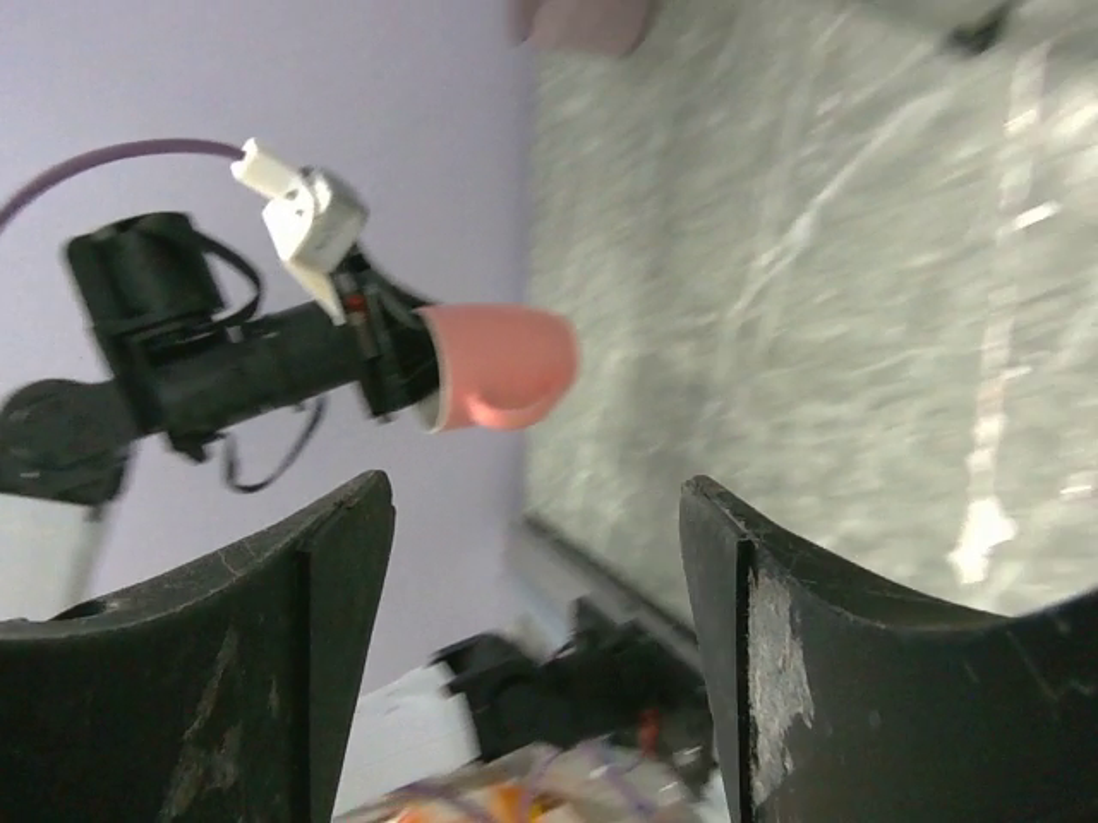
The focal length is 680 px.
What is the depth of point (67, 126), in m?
0.563
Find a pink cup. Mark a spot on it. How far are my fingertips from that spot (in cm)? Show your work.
Where the fingertips would meet: pixel (547, 483), depth ≈ 14.9 cm
Pink cup: pixel (508, 359), depth ≈ 41.3 cm
Ahead = object depth − fingertip depth = 41.3 − 14.9 = 26.4 cm
Right of the fingertips ≈ -2.9 cm
Down from the fingertips ≈ -4.6 cm
Straight-line distance = √(ahead² + right² + down²) = √(26.4² + (-2.9)² + (-4.6)²) = 27.0 cm
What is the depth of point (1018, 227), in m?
0.261
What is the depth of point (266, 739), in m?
0.086
